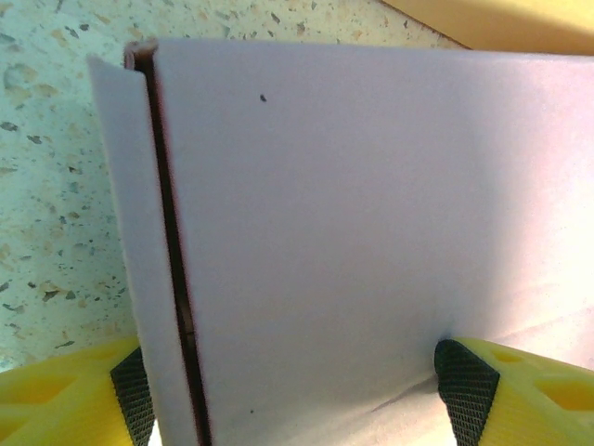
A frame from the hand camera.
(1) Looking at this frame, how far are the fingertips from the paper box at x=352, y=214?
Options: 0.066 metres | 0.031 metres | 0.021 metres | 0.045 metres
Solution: 0.045 metres
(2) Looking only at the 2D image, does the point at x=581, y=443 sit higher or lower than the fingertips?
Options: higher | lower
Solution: lower
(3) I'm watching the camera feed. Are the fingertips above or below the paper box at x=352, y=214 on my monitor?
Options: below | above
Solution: below
